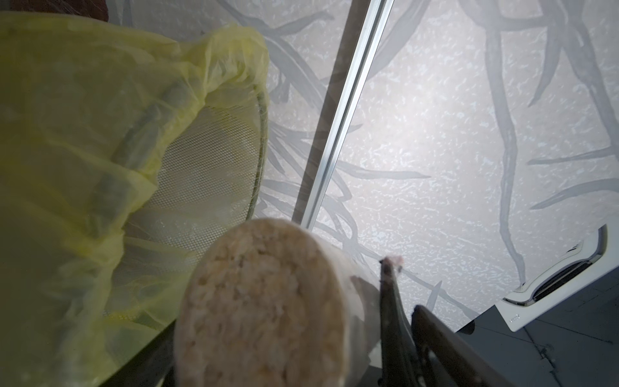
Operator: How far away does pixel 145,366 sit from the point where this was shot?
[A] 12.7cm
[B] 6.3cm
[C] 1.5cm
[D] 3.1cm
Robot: B
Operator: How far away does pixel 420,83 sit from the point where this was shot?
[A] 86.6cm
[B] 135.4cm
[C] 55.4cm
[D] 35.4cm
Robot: D
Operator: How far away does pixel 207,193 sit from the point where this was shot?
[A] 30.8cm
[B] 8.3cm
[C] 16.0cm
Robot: A
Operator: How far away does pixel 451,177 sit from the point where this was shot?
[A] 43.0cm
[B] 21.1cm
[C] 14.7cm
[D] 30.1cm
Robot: A
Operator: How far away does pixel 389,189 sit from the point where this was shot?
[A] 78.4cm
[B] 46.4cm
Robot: B
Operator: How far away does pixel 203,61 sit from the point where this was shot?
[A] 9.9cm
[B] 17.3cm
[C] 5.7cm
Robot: A
